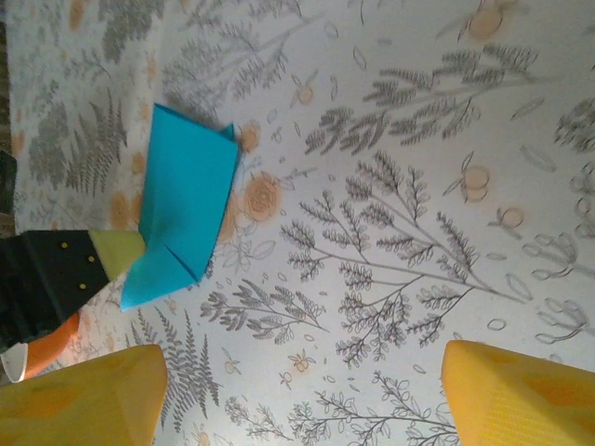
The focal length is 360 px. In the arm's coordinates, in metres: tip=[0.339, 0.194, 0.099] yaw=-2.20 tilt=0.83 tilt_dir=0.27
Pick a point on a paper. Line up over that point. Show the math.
Paper: pixel (181, 217)
Going straight down, the gripper lands at: (427, 308)
Gap right in the picture ≈ -0.172 m
Gap up in the picture ≈ 0.047 m
Picture right, in the arm's axes = (cos(yaw), sin(yaw)) = (cos(-2.20), sin(-2.20)) = (-0.589, -0.808)
Picture up, in the arm's axes = (-sin(yaw), cos(yaw)) = (0.808, -0.589)
Move = gap right * picture right + gap up * picture up = -0.172 * (-0.589, -0.808) + 0.047 * (0.808, -0.589) = (0.139, 0.111) m
New position = tip + move = (0.339, 0.194) + (0.139, 0.111) = (0.478, 0.305) m
Distance to move = sqrt(0.139^2 + 0.111^2) = 0.178 m
Already lined up (within 0.02 m)? 0.178 >= 0.02, so no
